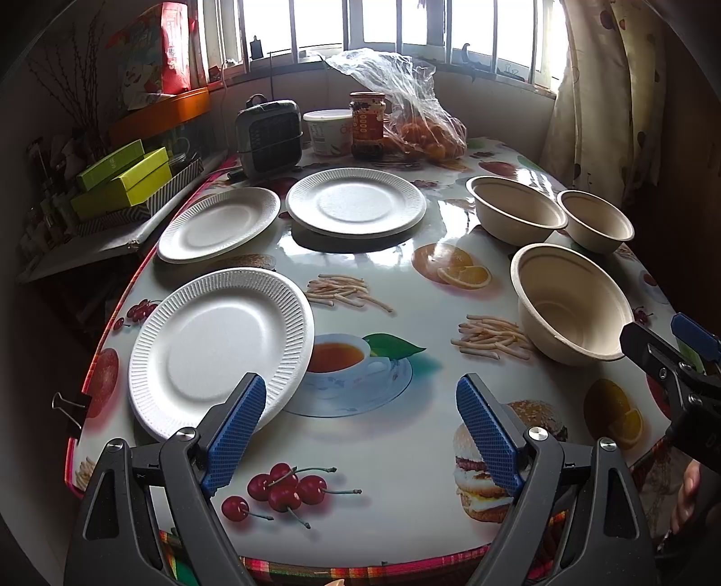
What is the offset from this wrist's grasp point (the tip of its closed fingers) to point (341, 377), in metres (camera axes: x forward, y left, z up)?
(0.058, 0.012, -0.018)

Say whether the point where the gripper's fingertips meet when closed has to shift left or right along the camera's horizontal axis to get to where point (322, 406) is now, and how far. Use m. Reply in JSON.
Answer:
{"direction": "left", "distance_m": 0.024}

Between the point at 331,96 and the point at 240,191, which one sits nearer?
the point at 240,191

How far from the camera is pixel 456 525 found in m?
0.115

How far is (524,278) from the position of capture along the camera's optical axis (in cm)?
20.9

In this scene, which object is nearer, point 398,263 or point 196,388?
point 196,388

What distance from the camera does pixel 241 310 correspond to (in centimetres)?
23.1

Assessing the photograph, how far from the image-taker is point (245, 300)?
0.238 metres

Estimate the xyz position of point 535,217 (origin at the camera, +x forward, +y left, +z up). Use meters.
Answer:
(0.298, -0.232, 0.112)

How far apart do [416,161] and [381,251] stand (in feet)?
1.034

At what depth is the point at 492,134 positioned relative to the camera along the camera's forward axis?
2.133 feet

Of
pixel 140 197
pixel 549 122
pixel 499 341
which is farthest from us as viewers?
pixel 549 122

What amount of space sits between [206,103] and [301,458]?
0.835 meters

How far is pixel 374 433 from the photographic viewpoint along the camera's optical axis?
16.0 centimetres

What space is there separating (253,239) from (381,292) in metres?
0.171

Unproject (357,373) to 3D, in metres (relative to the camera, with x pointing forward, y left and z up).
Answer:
(0.190, 0.001, -0.050)

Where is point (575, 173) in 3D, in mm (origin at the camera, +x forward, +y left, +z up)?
(470, -534, 317)

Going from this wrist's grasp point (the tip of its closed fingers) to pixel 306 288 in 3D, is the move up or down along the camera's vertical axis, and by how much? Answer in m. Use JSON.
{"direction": "up", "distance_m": 0.048}

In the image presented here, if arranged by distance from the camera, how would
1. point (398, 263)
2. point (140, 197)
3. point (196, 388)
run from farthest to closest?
point (140, 197), point (398, 263), point (196, 388)

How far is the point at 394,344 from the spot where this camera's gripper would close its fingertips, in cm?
8.0

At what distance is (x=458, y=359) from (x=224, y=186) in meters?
0.473

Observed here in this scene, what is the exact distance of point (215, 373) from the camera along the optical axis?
19.0 cm

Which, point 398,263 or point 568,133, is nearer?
point 398,263

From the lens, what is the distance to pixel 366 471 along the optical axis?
14.3cm

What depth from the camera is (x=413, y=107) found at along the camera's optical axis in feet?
1.468

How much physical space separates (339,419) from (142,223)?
1.682 feet

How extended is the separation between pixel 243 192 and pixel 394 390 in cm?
35.2
